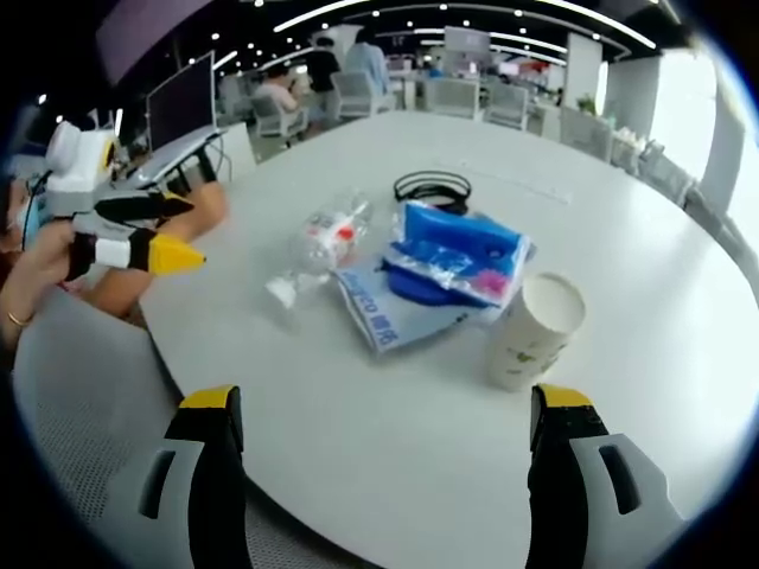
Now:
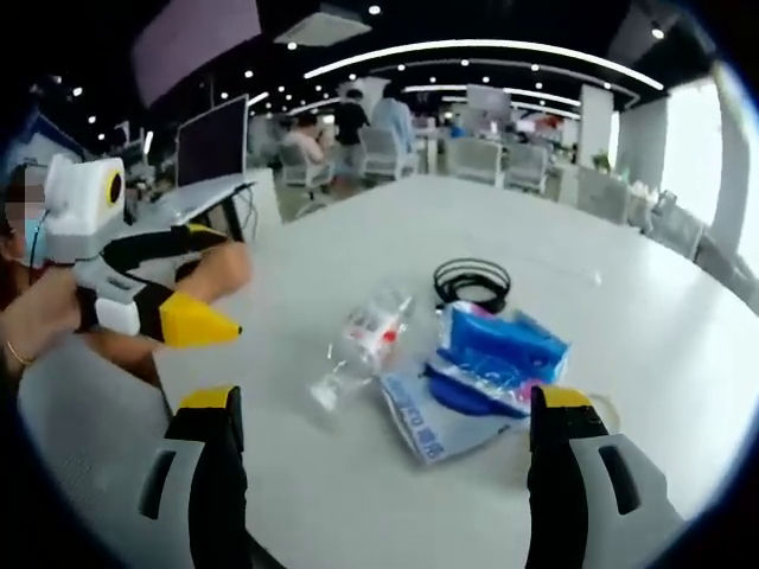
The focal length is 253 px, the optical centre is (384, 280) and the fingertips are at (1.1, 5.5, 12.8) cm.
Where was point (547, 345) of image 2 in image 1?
[502, 234]
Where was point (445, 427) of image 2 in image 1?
[401, 317]
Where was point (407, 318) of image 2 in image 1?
[365, 222]
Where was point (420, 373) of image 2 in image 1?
[377, 268]
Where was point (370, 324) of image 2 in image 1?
[325, 222]
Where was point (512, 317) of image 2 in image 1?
[471, 216]
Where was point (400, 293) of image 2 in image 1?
[358, 200]
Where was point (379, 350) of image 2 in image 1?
[334, 246]
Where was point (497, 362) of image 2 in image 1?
[452, 253]
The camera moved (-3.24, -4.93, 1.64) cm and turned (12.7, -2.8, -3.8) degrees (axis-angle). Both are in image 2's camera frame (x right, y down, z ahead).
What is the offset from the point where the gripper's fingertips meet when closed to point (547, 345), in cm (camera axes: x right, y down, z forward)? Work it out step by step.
In image 1: (502, 234)
Lens distortion: too large to triangulate
Estimated depth ≈ 19.8 cm
Right of the camera ≈ 15.5 cm
Down from the camera ≈ 6.2 cm
From the fingertips = (right, down, depth) - fingertips = (15.5, 6.2, 19.8) - (1.1, 5.5, 12.8) = (14.4, 0.7, 7.0) cm
Would the fingertips close on that exact spot? no
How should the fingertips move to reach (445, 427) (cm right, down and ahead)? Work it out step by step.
In image 1: (401, 317)
Lens distortion: too large to triangulate
Estimated depth ≈ 19.3 cm
Right of the camera ≈ 5.4 cm
Down from the camera ≈ 13.2 cm
From the fingertips = (right, down, depth) - fingertips = (5.4, 13.2, 19.3) - (1.1, 5.5, 12.8) = (4.3, 7.7, 6.5) cm
Would the fingertips close on that exact spot? no
